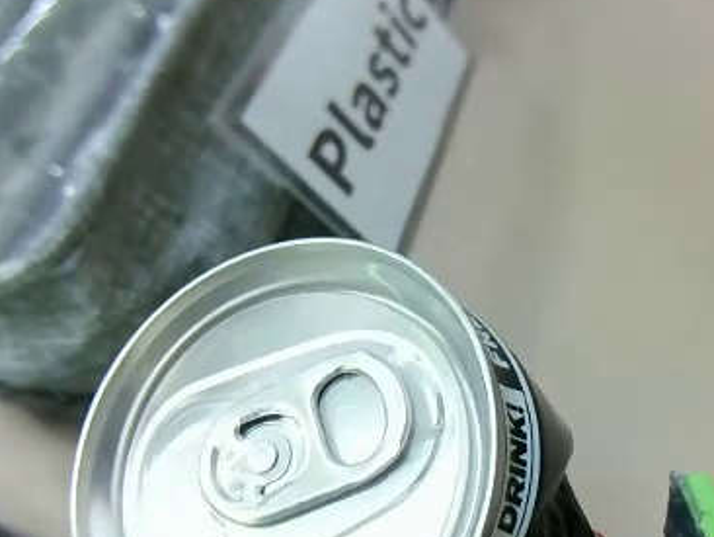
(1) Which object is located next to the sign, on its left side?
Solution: A greyish translucent container
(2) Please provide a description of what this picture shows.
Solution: The picture shows a close-up view of the top of an unopened metal drink can, with a translucent container and a sign reading "Plastic" behind it on a beige surface.
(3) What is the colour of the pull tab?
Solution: Silver
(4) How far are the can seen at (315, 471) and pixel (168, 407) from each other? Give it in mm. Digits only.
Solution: 24
